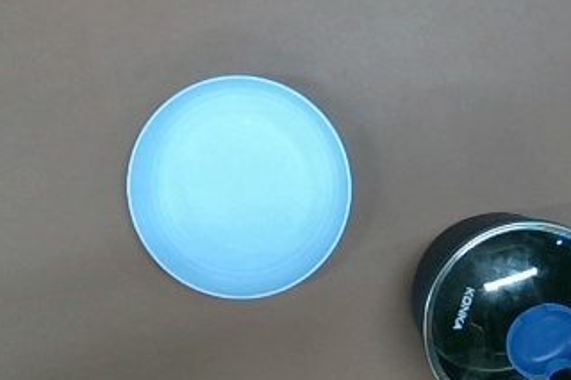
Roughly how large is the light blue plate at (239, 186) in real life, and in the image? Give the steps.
Real size ≈ 20.0 cm
Edge pixels: (127, 187), (352, 187)
Size in pixels = 352 − 127 = 225 px
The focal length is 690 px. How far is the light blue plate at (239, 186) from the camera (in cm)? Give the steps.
Distance from the camera = focal length × real size ÷ size in pixels = 690 × 20.0 ÷ 225 = 61.3 cm
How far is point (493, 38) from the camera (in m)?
0.627
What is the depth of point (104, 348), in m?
0.645
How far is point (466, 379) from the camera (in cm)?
55.0
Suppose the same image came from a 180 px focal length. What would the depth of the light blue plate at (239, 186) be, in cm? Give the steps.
Distance from the camera = focal length × real size ÷ size in pixels = 180 × 20.0 ÷ 225 = 16.0 cm
